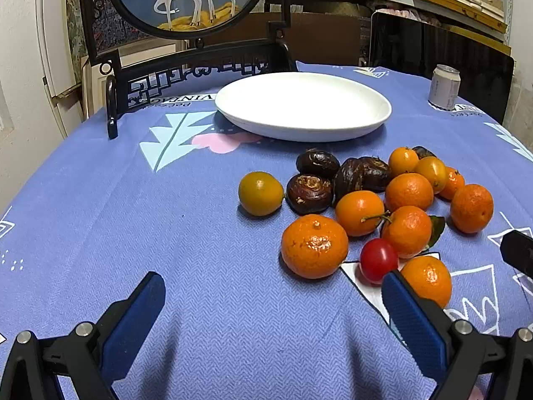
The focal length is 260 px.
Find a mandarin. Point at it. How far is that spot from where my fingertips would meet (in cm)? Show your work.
Where the fingertips would meet: at (275, 266), depth ≈ 13.1 cm
Mandarin: at (315, 243), depth ≈ 15.7 cm
Ahead = object depth - fingertip depth = 15.7 - 13.1 = 2.6 cm
Right of the fingertips ≈ 2.4 cm
Down from the fingertips ≈ -0.8 cm
Total distance = √(ahead² + right² + down²) = √(2.6² + 2.4² + (-0.8)²) = 3.6 cm
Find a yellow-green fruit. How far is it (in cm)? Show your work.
Location: (261, 193)
Opposite edges: (238, 193), (283, 193)
Apparent size = 283 - 238 = 45 px
Physical size ≈ 3.6 cm
Distance = focal length × physical size / apparent size = 260 × 3.6 / 45 = 20.8 cm
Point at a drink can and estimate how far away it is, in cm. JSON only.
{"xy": [445, 83], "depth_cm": 40.6}
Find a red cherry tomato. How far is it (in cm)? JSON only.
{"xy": [378, 254], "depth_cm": 15.9}
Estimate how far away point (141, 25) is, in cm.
32.2
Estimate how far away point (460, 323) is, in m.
0.06
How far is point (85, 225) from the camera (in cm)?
20.5
